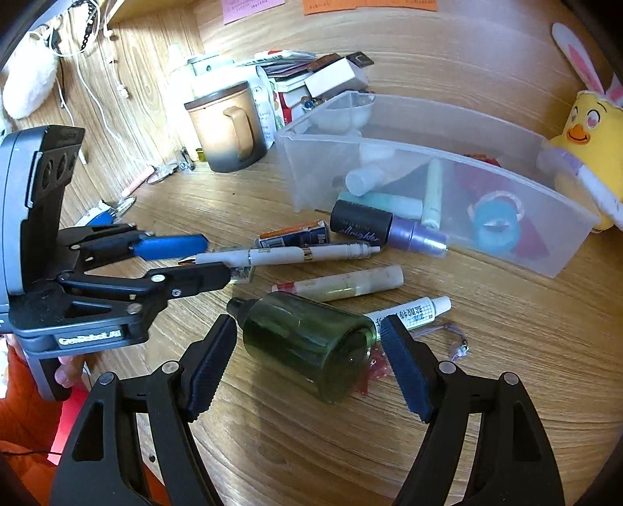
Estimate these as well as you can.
The surface at <222, 436> is how far from the surface at <128, 145>? [mm] -> 466 mm
Does the surface at <266, 99> lie farther from the camera than the surface at <133, 356>? True or false? -> true
Which one is closer up, the surface at <128, 145> or the surface at <222, 436>? -> the surface at <222, 436>
How far off is the surface at <391, 132> from whoever took this picture? [mm] -> 257 mm
Judging from the image, how far is the surface at <391, 132> from the surface at <266, 99>? [mm] -> 173 mm
